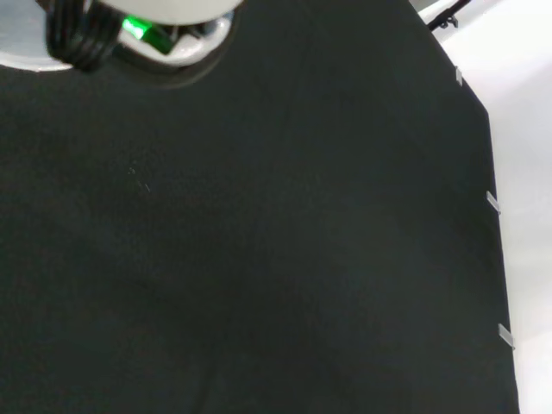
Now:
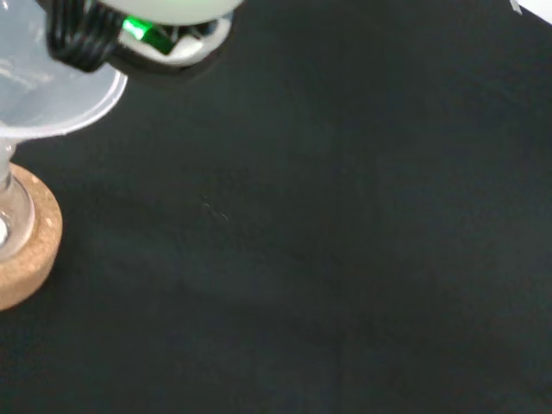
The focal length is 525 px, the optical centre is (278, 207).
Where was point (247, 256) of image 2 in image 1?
[159, 234]
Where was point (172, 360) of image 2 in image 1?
[53, 320]
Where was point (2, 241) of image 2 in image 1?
out of view
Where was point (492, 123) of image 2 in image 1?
[407, 176]
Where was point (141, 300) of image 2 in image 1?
[38, 249]
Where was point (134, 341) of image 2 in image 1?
[18, 290]
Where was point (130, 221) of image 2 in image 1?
[49, 162]
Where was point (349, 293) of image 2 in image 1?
[245, 297]
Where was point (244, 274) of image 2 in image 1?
[151, 252]
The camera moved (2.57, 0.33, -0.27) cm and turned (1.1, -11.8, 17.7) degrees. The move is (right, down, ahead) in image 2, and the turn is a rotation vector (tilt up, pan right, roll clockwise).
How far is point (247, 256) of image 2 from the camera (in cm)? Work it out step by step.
Match in image 1: (159, 234)
Lens distortion: small
With the camera's turn undone = (159, 234) rotated by (-1.1, 11.8, -17.7) degrees = (282, 261)
Shift in x = 282 - 247 = 35 px
Pixels from centre = 282 - 278 = 4 px
Depth = (focal length × move right - pixels from centre × move ahead) / shift = (525 × 2.57 - 4 × (-0.27)) / 35 = (1349.25 - (-1.08)) / 35 = 1350.33 / 35 = 38.6 cm
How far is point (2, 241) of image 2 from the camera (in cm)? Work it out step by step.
Match in image 1: out of view, so can't triangulate
Estimated depth ≈ 26.9 cm
